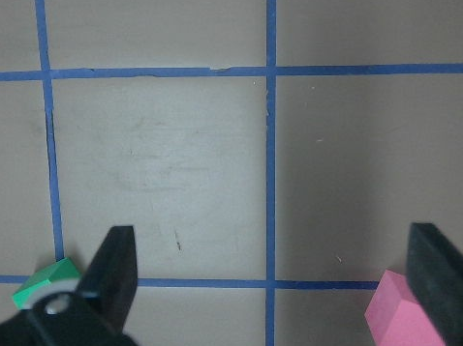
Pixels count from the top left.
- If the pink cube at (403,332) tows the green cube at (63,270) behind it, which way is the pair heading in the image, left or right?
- Right.
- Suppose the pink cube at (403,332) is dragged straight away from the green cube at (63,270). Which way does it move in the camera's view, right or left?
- Right.
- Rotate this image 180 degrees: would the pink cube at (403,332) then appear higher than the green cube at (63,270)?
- Yes.
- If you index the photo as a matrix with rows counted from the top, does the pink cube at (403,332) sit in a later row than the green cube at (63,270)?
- Yes.
